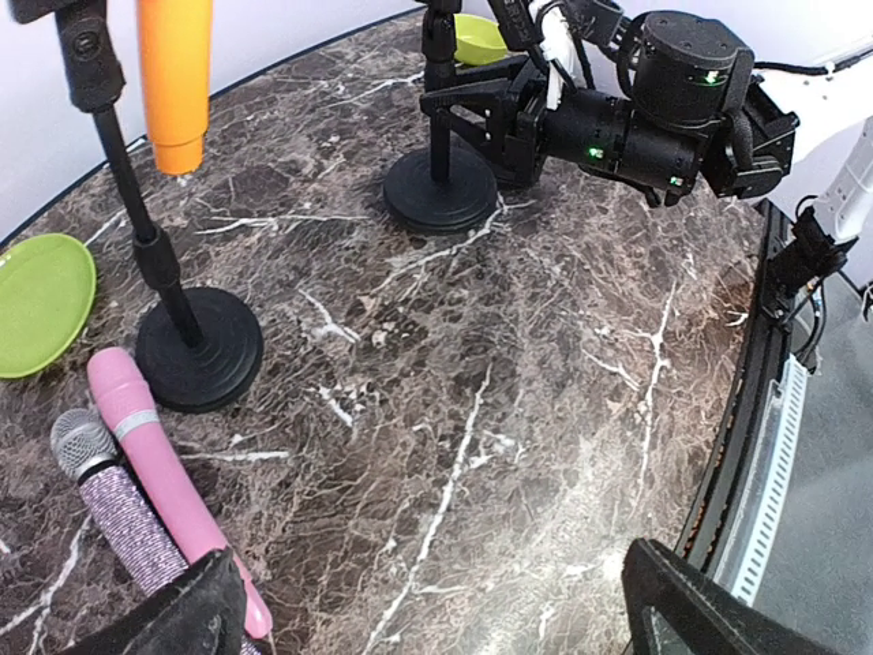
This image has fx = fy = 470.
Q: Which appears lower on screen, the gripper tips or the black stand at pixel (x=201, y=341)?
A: The gripper tips are lower in the camera image.
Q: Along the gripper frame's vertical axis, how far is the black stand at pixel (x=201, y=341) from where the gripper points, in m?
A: The gripper's vertical error to the black stand at pixel (x=201, y=341), expressed in its own frame, is 0.059 m down.
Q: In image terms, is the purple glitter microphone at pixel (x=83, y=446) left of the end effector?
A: yep
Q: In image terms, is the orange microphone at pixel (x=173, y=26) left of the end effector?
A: yep
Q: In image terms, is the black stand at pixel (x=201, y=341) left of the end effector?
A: yep
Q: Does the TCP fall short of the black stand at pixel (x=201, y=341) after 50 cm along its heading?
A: nope
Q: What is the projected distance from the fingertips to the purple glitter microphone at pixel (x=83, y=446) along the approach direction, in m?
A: Something like 0.138 m.
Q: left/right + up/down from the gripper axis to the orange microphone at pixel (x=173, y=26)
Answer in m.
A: It's 0.099 m left and 0.138 m up in the gripper's frame.
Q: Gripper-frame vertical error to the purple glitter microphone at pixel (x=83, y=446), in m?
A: You'd move 0.091 m down.
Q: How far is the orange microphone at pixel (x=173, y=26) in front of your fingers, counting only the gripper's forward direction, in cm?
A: Approximately 10.7 cm.
